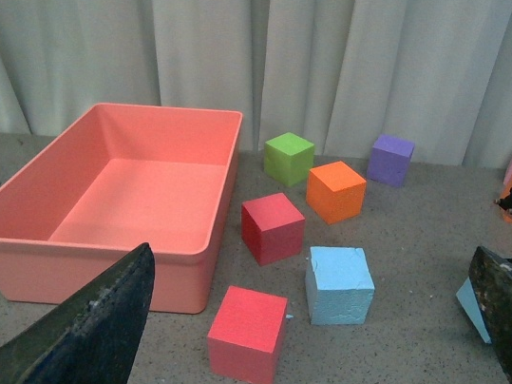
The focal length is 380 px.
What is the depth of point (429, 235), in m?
0.553
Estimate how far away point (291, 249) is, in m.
0.491
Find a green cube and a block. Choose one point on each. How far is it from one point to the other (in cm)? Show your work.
Green cube: at (289, 152), depth: about 61.5 cm
Block: at (249, 325), depth: about 34.0 cm
Difference across the image: about 18.7 cm
Depth difference = 61.5 - 34.0 = 27.5 cm
Total distance = sqrt(difference across the image^2 + depth difference^2) = sqrt(18.7^2 + 27.5^2) = 33.3 cm
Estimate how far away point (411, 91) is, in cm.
65.5
